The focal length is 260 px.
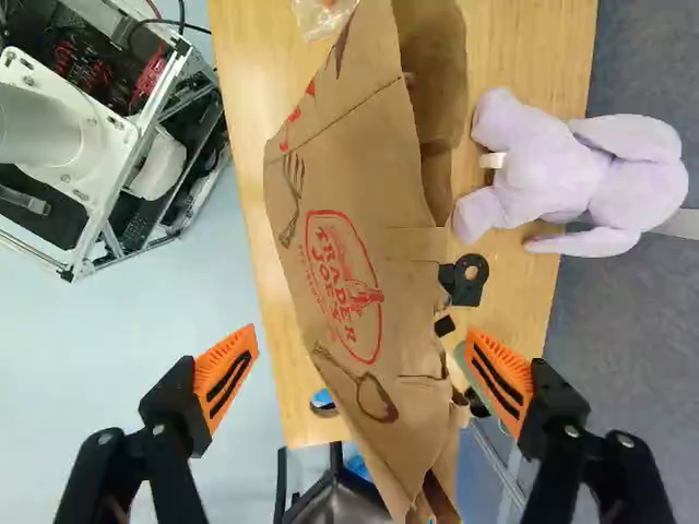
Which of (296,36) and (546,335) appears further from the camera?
(546,335)

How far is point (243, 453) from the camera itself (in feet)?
4.589

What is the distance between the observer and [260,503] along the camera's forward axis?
1.526 m

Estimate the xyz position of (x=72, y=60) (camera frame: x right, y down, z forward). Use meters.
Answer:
(-0.699, -0.515, 0.593)

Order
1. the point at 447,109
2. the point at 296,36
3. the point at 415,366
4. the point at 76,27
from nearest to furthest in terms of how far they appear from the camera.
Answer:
1. the point at 447,109
2. the point at 415,366
3. the point at 296,36
4. the point at 76,27

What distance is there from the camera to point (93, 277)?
104.3 centimetres

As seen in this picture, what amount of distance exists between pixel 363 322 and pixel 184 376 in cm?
18.7

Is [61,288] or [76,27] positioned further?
[61,288]

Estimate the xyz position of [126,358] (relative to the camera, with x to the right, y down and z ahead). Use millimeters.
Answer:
(-1055, 393, 1160)

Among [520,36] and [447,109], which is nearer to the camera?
[447,109]

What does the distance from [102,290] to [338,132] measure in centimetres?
139.0

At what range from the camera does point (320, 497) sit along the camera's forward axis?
1007mm

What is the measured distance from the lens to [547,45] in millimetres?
418

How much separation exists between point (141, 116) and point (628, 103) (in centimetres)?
86.4

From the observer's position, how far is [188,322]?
1.159 metres

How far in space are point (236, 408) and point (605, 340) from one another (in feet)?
4.880

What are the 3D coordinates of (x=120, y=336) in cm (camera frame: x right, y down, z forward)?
(-105.0, 28.7, 112.9)

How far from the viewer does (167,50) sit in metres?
0.510

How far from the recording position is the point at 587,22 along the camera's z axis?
0.417 metres

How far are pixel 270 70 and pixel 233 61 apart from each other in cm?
4.9

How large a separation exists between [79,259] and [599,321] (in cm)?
109.2

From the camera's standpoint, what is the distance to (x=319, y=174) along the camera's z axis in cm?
21.5

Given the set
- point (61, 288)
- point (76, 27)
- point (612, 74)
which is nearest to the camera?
point (612, 74)
